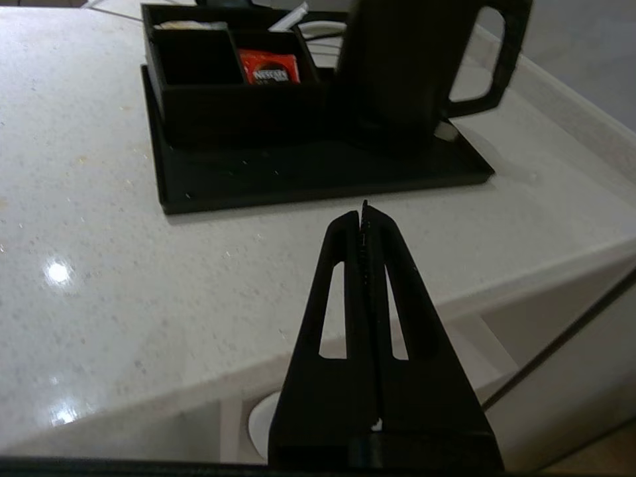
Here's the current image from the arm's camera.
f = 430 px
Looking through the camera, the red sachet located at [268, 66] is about 17.9 in away.
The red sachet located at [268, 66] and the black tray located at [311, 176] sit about 5.3 in from each other.
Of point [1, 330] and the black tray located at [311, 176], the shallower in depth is point [1, 330].
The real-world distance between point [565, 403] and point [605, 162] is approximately 15.3 in.
